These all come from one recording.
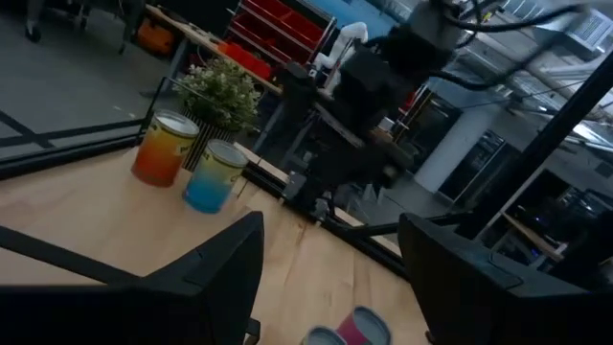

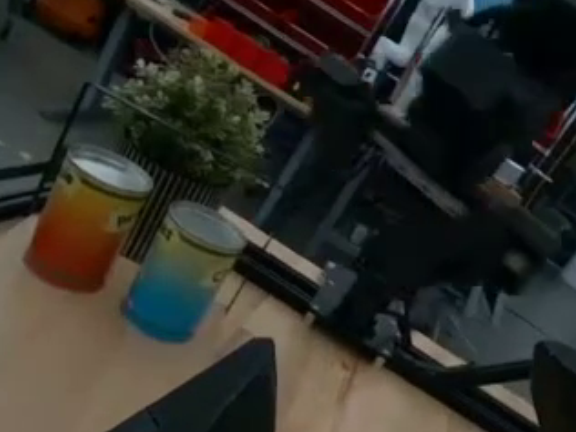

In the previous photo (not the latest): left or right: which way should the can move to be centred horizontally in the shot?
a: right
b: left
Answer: a
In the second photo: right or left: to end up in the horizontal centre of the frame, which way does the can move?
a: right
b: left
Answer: a
